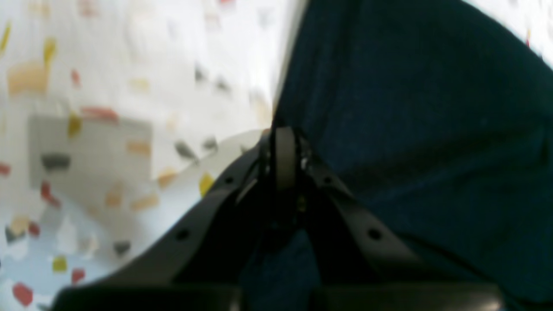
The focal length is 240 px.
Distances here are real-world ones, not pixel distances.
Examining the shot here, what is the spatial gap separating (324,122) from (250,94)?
4.0cm

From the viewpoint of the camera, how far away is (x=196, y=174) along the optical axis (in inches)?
4.53

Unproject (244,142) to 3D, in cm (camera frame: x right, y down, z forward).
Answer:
(-1.8, -0.8, 11.7)

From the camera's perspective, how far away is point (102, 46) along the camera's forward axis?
0.319 feet

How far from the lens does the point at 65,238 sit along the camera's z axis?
0.107m

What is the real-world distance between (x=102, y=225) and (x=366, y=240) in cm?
11.8

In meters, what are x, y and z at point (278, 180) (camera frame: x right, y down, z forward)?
(-0.001, 0.009, 0.098)

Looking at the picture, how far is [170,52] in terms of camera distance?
0.103m

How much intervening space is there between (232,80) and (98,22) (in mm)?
58

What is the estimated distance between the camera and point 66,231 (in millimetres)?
107

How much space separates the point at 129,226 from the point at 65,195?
0.030 metres

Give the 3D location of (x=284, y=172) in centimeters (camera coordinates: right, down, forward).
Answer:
(0.1, 0.6, 9.9)

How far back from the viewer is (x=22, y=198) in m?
0.100

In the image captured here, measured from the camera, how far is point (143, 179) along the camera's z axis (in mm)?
110

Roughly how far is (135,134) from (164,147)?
0.014 meters

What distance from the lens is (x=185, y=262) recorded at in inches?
2.15

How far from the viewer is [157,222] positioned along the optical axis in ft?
0.377

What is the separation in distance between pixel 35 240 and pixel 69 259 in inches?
0.65
